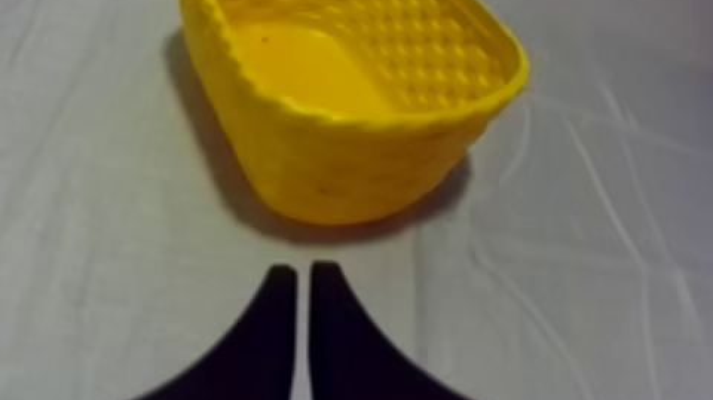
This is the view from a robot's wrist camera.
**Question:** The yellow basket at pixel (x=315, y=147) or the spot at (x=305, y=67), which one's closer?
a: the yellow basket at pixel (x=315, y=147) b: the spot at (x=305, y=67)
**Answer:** a

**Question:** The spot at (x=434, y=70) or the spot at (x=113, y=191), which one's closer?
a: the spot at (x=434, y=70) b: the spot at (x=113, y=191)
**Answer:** b

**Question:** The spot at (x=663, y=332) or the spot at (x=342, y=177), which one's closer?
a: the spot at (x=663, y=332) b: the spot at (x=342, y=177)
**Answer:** b

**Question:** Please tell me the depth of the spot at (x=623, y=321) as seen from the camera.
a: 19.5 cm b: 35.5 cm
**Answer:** b

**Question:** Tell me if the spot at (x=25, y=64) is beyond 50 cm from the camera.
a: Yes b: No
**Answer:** b

